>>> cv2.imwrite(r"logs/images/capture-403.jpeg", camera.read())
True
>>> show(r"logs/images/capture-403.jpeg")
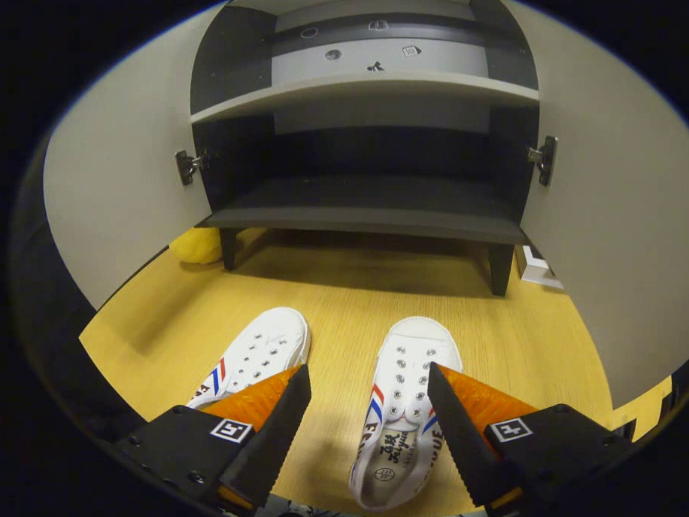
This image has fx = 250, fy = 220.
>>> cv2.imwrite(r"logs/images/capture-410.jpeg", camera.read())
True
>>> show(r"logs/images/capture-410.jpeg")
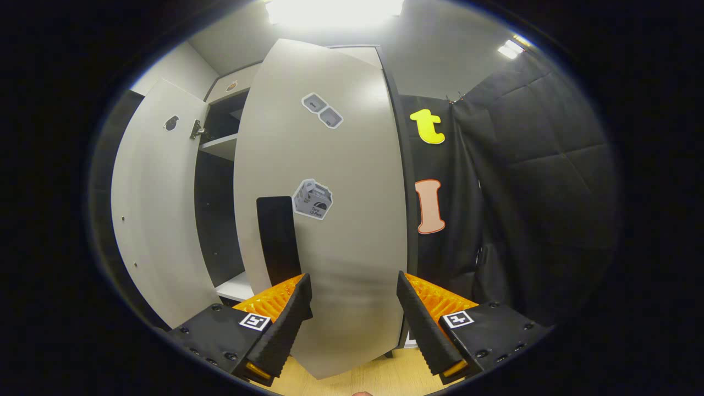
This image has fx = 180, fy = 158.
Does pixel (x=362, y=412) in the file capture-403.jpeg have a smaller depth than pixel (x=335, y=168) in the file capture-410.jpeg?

yes

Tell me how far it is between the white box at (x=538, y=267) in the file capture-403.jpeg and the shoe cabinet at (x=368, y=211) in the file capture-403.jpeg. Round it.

29 centimetres

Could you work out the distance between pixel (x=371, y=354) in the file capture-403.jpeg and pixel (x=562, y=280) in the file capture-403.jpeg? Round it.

21 centimetres

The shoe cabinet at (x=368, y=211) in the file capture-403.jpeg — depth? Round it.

29 centimetres

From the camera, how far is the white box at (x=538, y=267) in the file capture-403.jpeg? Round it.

30 centimetres

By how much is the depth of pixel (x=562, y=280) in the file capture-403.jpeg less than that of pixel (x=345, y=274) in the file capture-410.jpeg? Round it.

14 centimetres

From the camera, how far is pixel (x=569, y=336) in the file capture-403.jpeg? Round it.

21 centimetres

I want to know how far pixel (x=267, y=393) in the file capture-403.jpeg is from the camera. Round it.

10 centimetres

